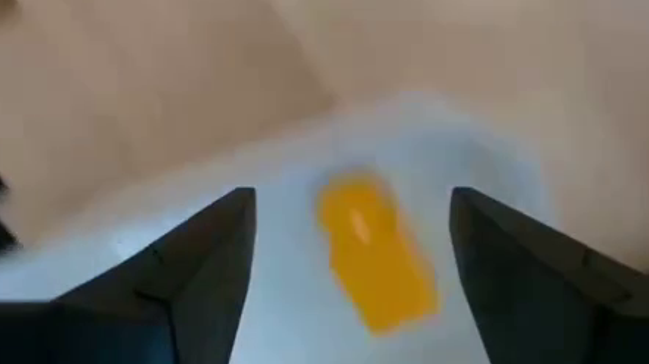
width of the small yellow block in m? Tell me briefly.
Answer: About 0.038 m across.
Tell me how long the small yellow block is, end to end. In m, please. Answer in a sentence.
Answer: It comes to about 0.071 m.
How far is the small yellow block from me, looking through this camera in m? Answer in a sentence.
Answer: That's 0.207 m.
